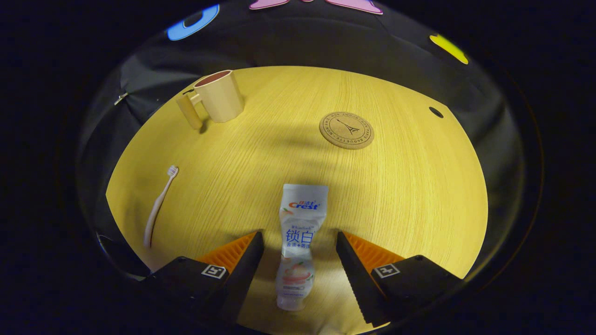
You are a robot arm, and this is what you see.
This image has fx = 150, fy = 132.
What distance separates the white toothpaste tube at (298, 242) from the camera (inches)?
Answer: 5.5 inches, roughly.
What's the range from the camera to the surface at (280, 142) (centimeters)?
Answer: About 22.3 centimeters from the camera.
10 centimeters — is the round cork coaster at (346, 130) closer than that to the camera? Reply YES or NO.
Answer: NO
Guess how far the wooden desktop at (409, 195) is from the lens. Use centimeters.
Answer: Roughly 16.7 centimeters.
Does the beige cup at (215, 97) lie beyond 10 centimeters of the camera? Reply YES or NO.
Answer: YES
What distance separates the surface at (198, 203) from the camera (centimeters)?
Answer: It's about 17.3 centimeters away.
